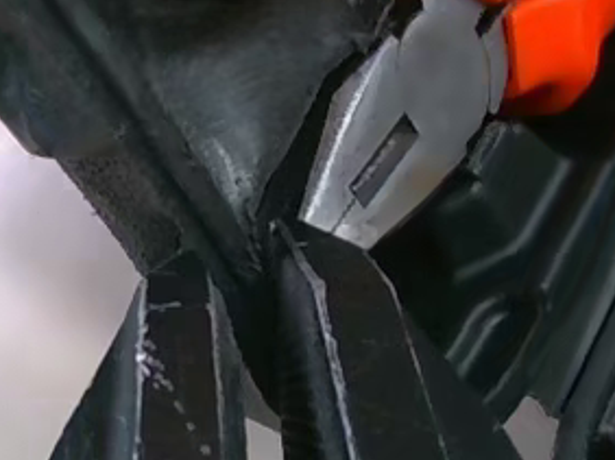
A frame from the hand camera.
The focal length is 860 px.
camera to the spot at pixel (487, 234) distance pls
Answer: 13.5 cm
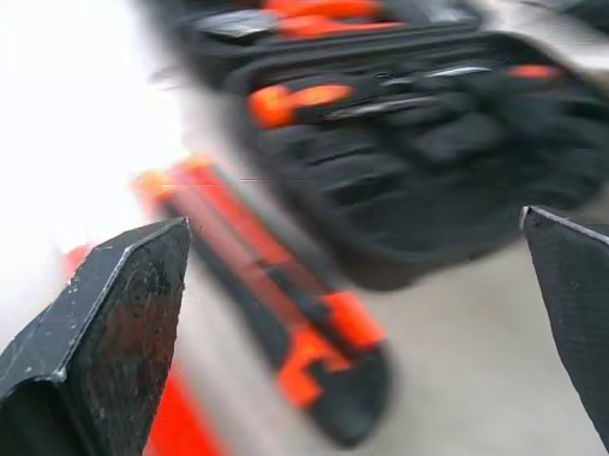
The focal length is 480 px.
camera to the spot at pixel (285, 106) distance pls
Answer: 23.0 cm
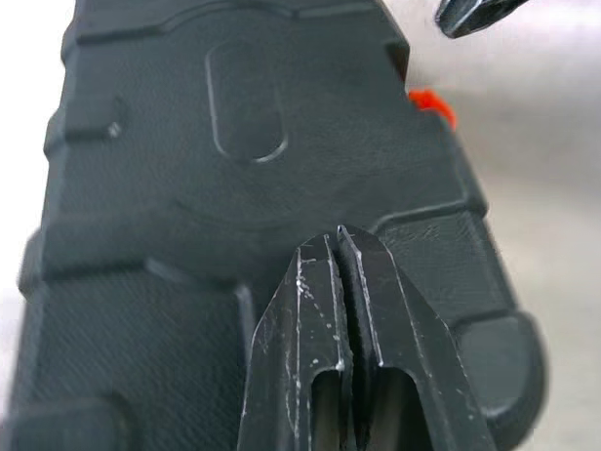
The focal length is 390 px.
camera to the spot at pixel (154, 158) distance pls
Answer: 11.8 cm
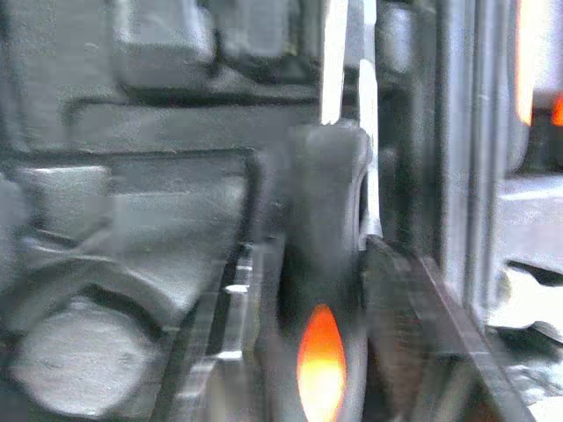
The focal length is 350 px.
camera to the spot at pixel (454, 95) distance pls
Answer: 10.3 cm
